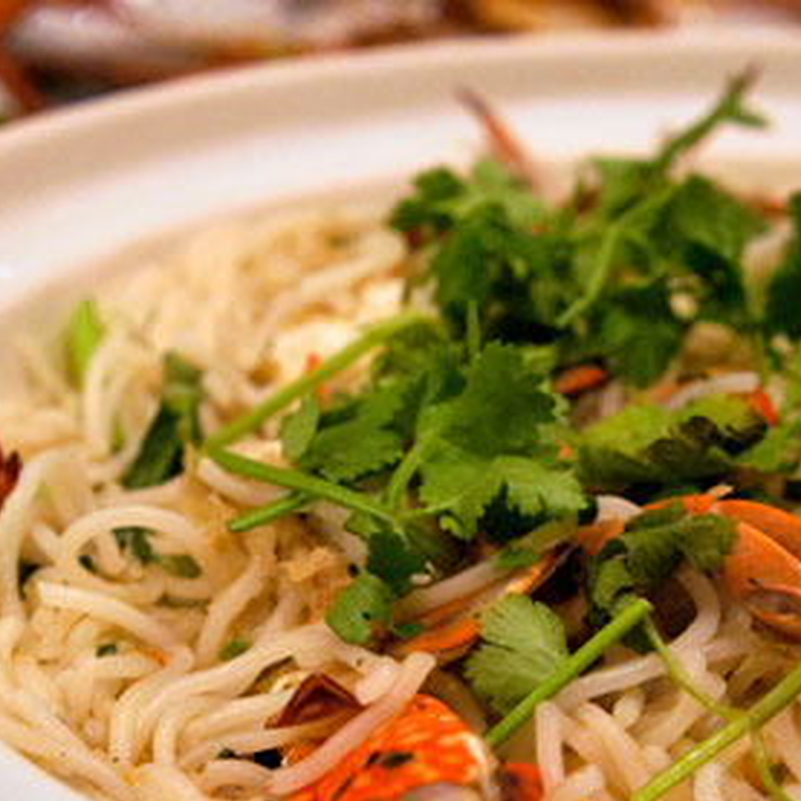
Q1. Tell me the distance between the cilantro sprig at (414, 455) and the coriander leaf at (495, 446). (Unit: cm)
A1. 1.3

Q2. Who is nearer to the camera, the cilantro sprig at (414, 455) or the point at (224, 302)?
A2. cilantro sprig at (414, 455)

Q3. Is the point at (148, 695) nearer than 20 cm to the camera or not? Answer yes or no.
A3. No

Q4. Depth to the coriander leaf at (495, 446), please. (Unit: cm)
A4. 27.9

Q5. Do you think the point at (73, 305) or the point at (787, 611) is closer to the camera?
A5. point at (787, 611)

